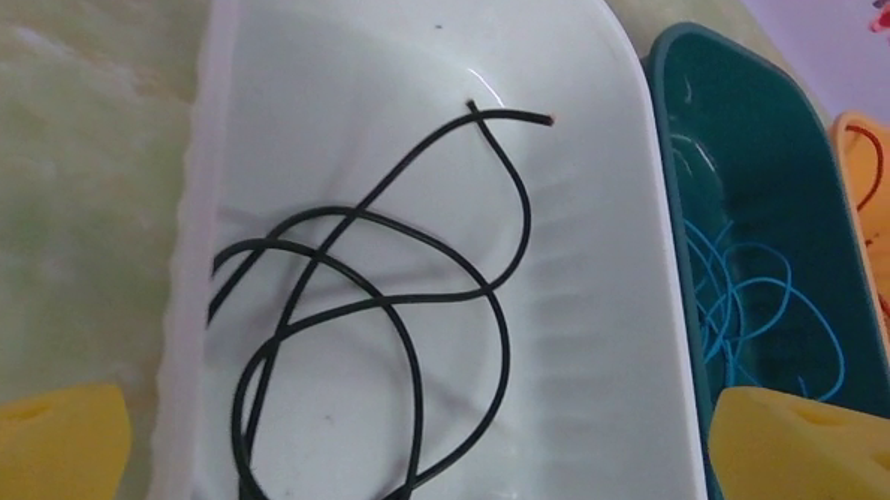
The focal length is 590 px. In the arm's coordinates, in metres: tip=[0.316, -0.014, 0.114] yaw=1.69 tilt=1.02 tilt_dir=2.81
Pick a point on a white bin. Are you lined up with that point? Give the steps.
White bin: pixel (232, 32)
Going straight down, the gripper lands at: (225, 393)
Error right in the image ≈ -0.029 m
Error up in the image ≈ 0.075 m
Image right, in the arm's axes = (cos(yaw), sin(yaw)) = (cos(1.69), sin(1.69)) = (-0.119, 0.993)
Image up, in the arm's axes = (-sin(yaw), cos(yaw)) = (-0.993, -0.119)
Move = error right × image right + error up × image up = -0.029 × (-0.119, 0.993) + 0.075 × (-0.993, -0.119) = (-0.071, -0.038) m
Target = tip + move = (0.316, -0.014) + (-0.071, -0.038) = (0.245, -0.052) m
Distance to move = √((-0.071)² + (-0.038)²) = 0.081 m
Lined up (within 0.02 m)? 0.081 ≥ 0.02, so no
